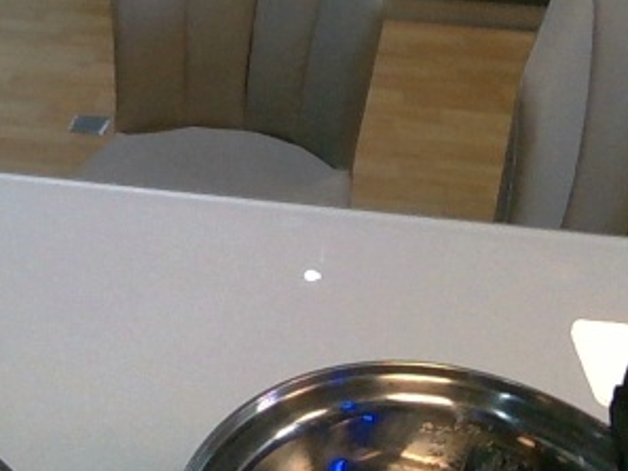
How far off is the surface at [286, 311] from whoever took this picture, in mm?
The depth of the surface at [286, 311] is 682mm.
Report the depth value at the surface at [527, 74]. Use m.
The surface at [527, 74] is at a depth of 1.091m.
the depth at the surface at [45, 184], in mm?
The range from the camera to the surface at [45, 184] is 808mm.
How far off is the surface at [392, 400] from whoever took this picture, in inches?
Measured from the camera, the surface at [392, 400] is 15.9in away.
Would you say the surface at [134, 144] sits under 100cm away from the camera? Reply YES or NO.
NO
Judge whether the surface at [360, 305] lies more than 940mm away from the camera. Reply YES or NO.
NO
